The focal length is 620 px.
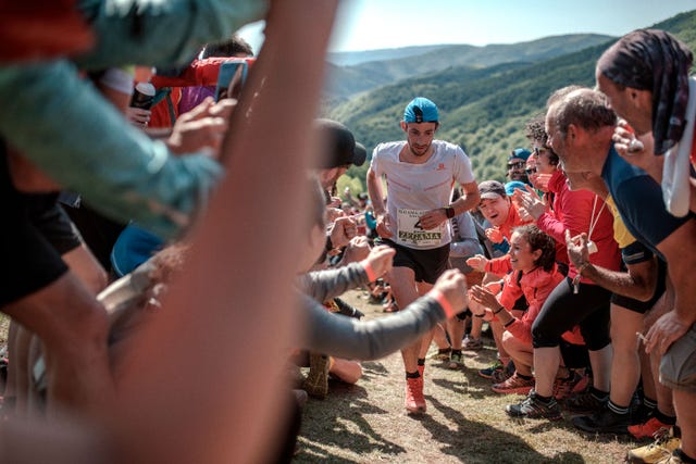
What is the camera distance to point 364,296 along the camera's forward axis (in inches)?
428

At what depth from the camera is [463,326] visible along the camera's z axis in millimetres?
5891

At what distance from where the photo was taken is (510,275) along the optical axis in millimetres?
5191

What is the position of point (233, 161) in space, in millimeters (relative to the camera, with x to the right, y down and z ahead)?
(-236, -145, 1278)

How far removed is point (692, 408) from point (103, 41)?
274 cm

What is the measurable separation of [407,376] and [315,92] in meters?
3.55

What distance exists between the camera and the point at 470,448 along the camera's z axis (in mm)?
3812

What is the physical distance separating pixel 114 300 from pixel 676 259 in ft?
6.78

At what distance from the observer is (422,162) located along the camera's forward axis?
514 centimetres

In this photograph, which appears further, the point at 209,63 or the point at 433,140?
the point at 433,140

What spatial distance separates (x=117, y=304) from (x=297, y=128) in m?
0.83

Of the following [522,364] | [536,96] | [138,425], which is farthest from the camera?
[536,96]

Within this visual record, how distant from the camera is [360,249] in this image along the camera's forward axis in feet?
10.0

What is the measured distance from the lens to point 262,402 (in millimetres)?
1381

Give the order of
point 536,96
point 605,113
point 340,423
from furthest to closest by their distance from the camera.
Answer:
point 536,96 > point 340,423 > point 605,113

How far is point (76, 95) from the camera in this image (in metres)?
1.09

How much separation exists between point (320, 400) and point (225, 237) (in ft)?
11.3

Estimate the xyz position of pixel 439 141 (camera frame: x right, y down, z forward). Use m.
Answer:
(0.75, -0.74, 5.10)

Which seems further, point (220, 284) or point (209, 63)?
point (209, 63)

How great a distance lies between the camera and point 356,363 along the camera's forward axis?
4.79m

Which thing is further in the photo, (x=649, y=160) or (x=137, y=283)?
(x=649, y=160)

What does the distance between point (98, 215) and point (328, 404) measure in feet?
6.63

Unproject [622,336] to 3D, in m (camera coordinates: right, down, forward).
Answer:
(1.66, 0.63, 3.77)
